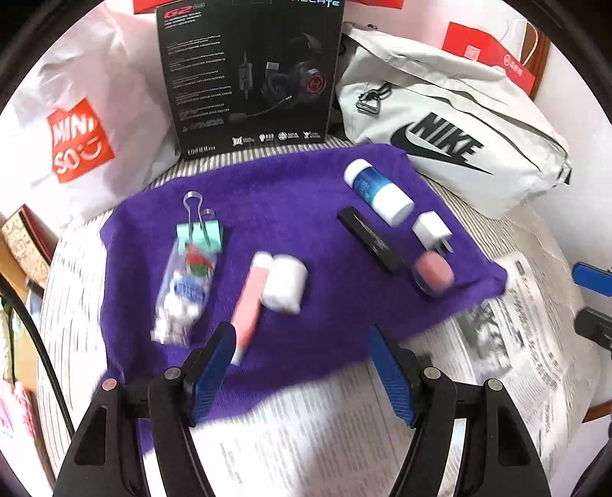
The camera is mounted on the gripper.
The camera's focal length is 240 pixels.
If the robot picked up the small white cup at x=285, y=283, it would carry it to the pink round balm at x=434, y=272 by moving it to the right in the frame.
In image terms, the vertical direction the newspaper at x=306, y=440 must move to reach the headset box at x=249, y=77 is up.
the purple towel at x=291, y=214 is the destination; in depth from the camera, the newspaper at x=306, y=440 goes farther
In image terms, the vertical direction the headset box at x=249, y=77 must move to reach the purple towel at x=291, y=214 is down.
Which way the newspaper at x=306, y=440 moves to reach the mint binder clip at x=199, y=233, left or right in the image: left.
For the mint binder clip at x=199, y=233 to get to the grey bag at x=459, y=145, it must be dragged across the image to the right.
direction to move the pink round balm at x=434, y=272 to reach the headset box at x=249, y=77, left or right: left
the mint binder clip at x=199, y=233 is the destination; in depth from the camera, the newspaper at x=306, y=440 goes farther
